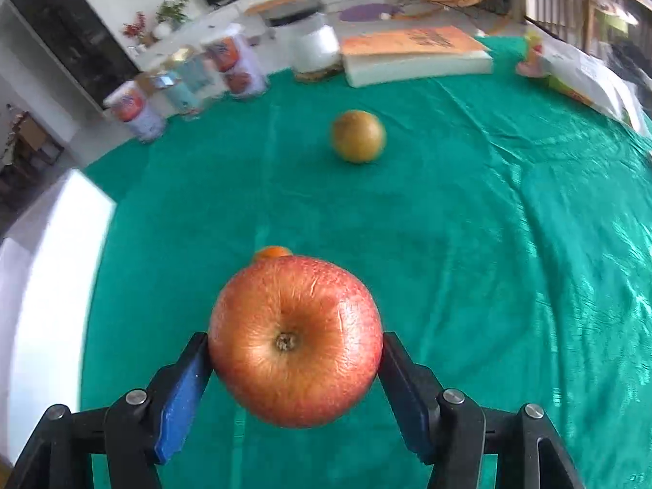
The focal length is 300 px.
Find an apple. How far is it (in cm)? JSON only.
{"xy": [294, 332], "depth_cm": 8.8}
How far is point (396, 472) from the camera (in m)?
0.147
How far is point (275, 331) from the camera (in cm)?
8.7
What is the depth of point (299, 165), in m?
0.303
